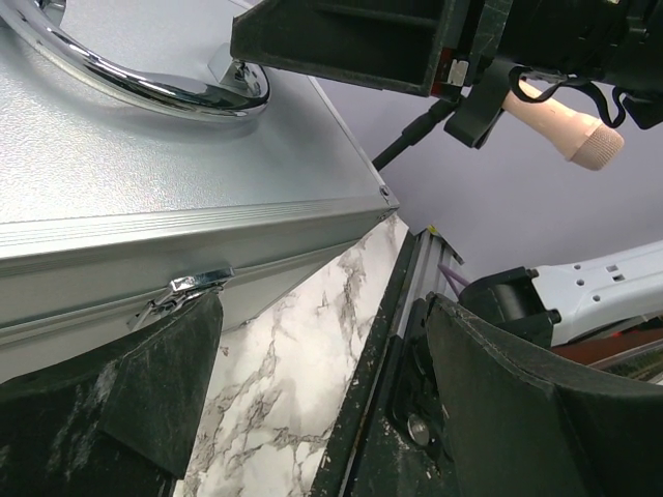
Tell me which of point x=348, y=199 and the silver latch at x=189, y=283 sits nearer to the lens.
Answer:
The silver latch at x=189, y=283.
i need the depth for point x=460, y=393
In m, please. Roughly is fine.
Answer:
0.11 m from the camera.
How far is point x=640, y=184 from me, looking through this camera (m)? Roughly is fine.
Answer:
Close to 0.57 m.
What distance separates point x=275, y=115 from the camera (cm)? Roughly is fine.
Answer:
Somewhere near 19 cm.
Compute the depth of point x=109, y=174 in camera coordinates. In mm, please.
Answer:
Roughly 109 mm.
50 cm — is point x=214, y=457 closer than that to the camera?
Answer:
yes
